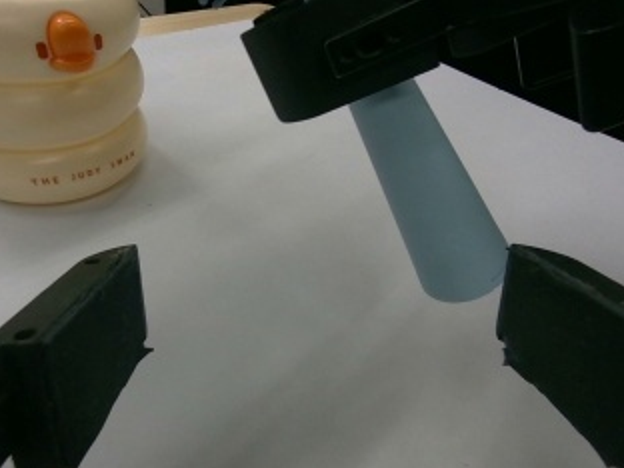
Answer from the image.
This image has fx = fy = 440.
Can you see whether the surface at column 55, row 65 or the brush at pixel column 435, row 207 is farther from the camera? -> surface at column 55, row 65
I want to know how far the duck holder at pixel column 23, row 95 is from the camera. Answer in inches. Number only. -> 7
Of the two, the surface at column 201, row 227 and the surface at column 435, row 229, which is closest to the camera? -> surface at column 435, row 229
which one closer to camera, the surface at column 441, row 115 or the surface at column 271, row 257? -> surface at column 271, row 257
what depth is the surface at column 347, row 249 at
Answer in inches. Number only. -> 9
What's the distance to the surface at column 75, row 233 from the camera position in inches? Number only. -> 8
